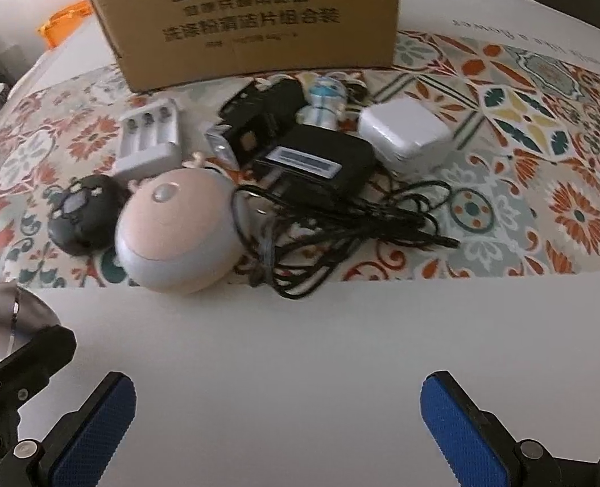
The spot at pixel [106, 103] sits 0.28 m from the camera.
From the viewpoint of this photo, the spot at pixel [556, 288] is 0.16 m away.
Along the camera's viewing axis, the spot at pixel [281, 469] is 0.12 m out.
The real-world distance between the spot at pixel [556, 288] and the spot at pixel [461, 165] is approximately 0.10 m.
